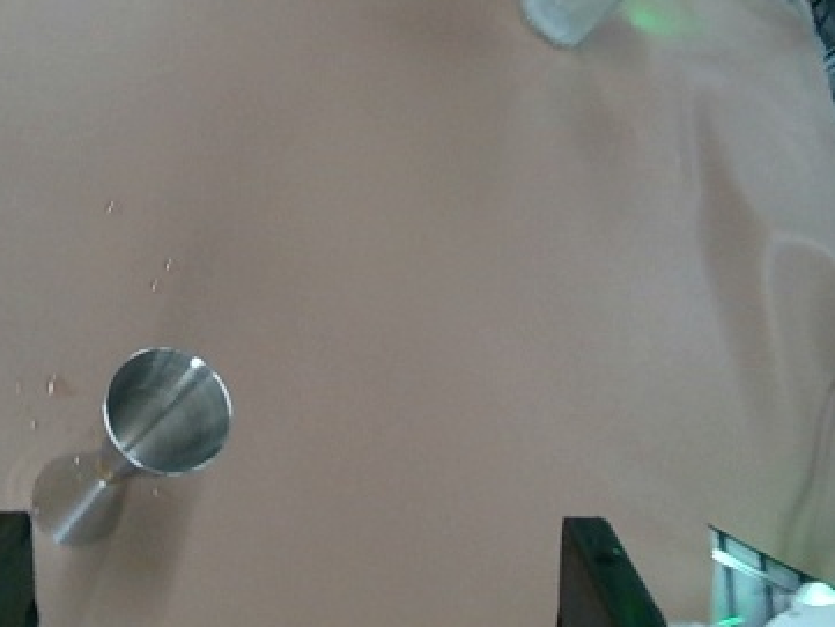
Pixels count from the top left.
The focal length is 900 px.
Q1. Horizontal alignment with the small metal jigger at x=167, y=403 requires moving which way, left or right?
A1. left

Q2. Would the hand remain short of the small metal jigger at x=167, y=403 following a 30 cm forward move along its axis? (yes/no)
A2. no

